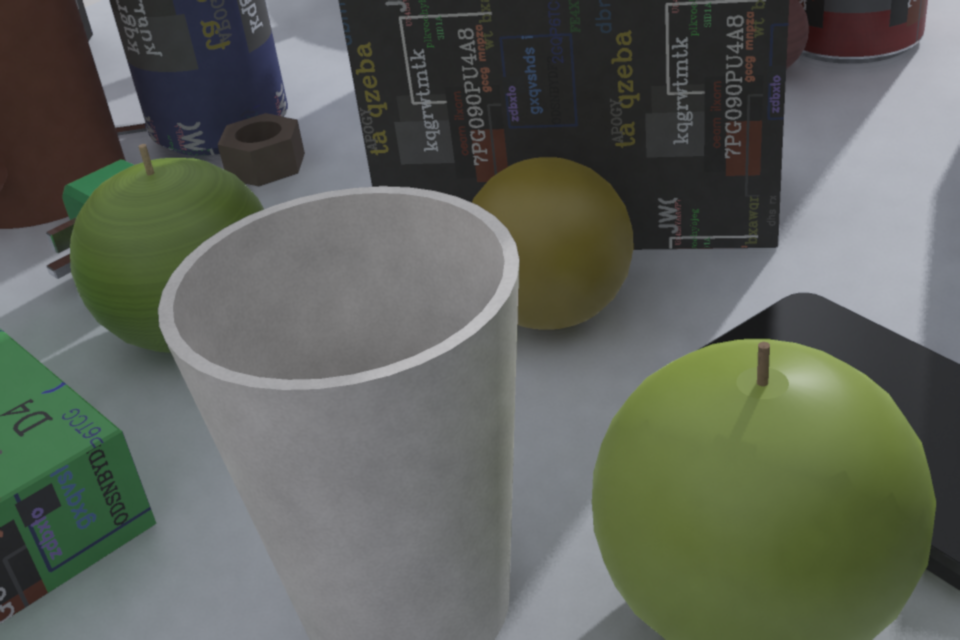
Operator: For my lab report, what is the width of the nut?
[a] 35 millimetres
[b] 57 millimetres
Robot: [a]
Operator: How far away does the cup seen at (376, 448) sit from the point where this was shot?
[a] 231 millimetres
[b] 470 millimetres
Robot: [a]
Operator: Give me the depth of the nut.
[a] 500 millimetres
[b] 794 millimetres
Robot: [a]
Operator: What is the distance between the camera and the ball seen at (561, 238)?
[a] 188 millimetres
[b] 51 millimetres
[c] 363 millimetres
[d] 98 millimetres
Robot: [c]
